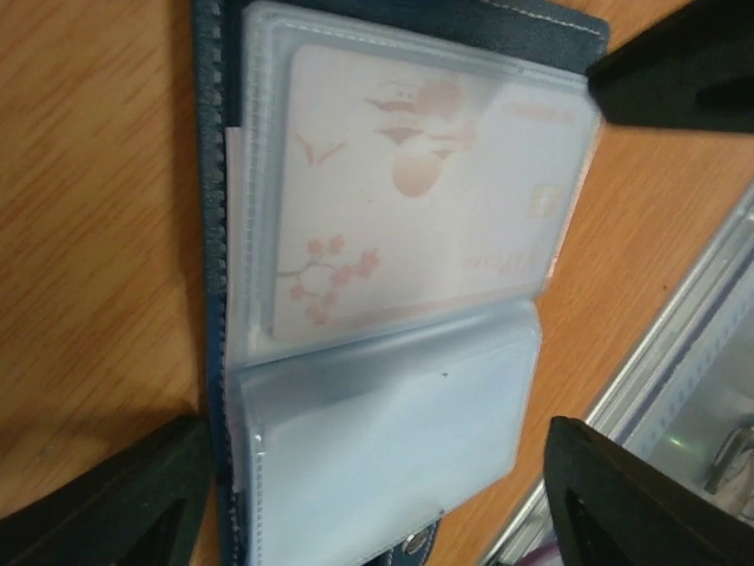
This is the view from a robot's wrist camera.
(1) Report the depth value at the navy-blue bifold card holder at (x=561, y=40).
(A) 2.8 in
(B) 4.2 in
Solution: (B) 4.2 in
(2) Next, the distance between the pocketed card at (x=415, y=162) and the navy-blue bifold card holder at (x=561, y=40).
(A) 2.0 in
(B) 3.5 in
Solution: (A) 2.0 in
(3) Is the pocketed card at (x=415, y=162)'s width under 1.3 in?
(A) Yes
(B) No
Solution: (B) No
